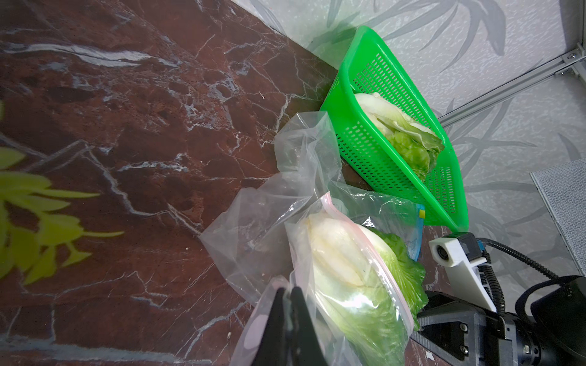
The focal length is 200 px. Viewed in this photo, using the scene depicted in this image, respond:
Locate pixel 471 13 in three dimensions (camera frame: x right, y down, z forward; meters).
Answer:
(0.386, -0.338, 0.439)

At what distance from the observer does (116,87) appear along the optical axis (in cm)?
19.5

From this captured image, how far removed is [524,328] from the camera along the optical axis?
0.804ft

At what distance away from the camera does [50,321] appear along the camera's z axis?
0.132 m

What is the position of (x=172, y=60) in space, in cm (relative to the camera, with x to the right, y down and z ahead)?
(-13.9, -13.2, 23.8)

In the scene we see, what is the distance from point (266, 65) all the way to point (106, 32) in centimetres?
19.7

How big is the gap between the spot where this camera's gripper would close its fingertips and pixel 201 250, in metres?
0.134

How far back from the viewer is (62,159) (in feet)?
0.519

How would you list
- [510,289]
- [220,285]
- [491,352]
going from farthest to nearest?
[510,289], [491,352], [220,285]

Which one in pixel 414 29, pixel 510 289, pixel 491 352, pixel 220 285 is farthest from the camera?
pixel 510 289

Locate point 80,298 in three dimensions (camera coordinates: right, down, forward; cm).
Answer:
(-14.7, 7.6, 14.2)

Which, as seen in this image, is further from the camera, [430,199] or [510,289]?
[510,289]

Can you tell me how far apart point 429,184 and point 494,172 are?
0.364m

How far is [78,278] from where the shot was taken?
0.475 ft

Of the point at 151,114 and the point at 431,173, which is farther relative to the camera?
the point at 431,173

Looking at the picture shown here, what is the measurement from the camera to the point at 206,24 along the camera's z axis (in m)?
0.287

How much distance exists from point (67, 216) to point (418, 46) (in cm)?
67.1

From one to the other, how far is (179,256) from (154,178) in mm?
71

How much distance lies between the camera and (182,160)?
211 mm

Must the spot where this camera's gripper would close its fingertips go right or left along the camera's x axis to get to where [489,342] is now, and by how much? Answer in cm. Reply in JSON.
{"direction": "right", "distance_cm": 21.4}

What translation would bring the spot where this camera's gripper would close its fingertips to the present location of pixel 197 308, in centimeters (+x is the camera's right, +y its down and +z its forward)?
(-8.4, 5.4, 8.5)

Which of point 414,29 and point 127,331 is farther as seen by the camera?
point 414,29

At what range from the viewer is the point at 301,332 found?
0.221 ft

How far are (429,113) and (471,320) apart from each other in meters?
0.405

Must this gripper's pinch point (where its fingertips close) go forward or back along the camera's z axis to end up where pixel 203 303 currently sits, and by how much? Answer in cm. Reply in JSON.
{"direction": "forward", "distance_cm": 8.9}

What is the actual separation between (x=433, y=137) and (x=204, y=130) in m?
0.356

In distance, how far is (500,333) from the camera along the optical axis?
0.220 metres
